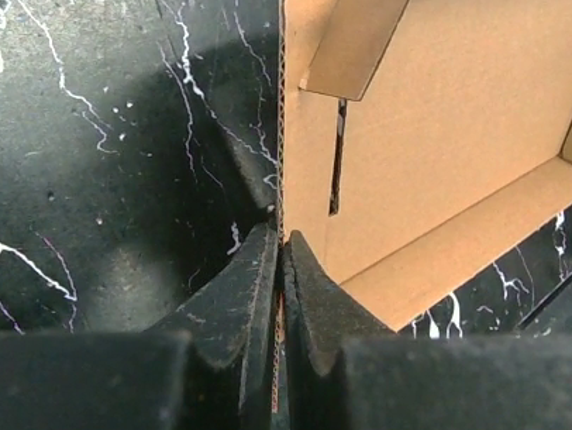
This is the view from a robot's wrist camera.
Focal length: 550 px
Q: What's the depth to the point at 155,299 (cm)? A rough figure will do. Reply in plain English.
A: The estimated depth of the point at 155,299 from the camera is 20 cm.
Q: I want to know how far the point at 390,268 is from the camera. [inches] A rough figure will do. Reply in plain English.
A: From the lens, the point at 390,268 is about 9 in away.
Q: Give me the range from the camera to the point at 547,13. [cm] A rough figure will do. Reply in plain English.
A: Looking through the camera, the point at 547,13 is about 23 cm away.
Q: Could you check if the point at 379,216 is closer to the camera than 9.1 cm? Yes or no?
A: No.
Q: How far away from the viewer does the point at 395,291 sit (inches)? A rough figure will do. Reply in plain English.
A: In this image, the depth of the point at 395,291 is roughly 9 in.
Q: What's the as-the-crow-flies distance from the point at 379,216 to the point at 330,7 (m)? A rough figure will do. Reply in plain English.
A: distance from the point at 379,216 to the point at 330,7 is roughly 0.11 m
